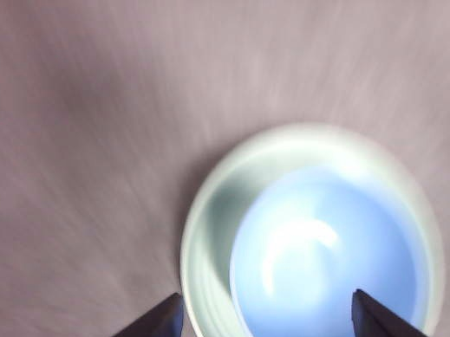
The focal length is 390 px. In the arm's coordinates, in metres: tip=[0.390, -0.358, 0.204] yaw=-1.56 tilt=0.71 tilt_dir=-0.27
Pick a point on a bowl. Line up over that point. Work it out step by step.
Bowl: pixel (323, 269)
Spot straight below the gripper: (216, 322)
Offset right in the picture: about 0.084 m
Offset up in the picture: about 0.041 m
Picture right, in the arm's axes = (cos(yaw), sin(yaw)) = (cos(-1.56), sin(-1.56)) = (0.011, -1.000)
Picture up, in the arm's axes = (-sin(yaw), cos(yaw)) = (1.000, 0.011)
Move = offset right * picture right + offset up * picture up = 0.084 * (0.011, -1.000) + 0.041 * (1.000, 0.011) = (0.042, -0.084) m
New position = tip + move = (0.390, -0.358) + (0.042, -0.084) = (0.432, -0.442) m
Distance to move = sqrt(0.042^2 + (-0.084)^2) = 0.094 m
Lined up to begin with (within 0.02 m)? 0.094 >= 0.02, so no
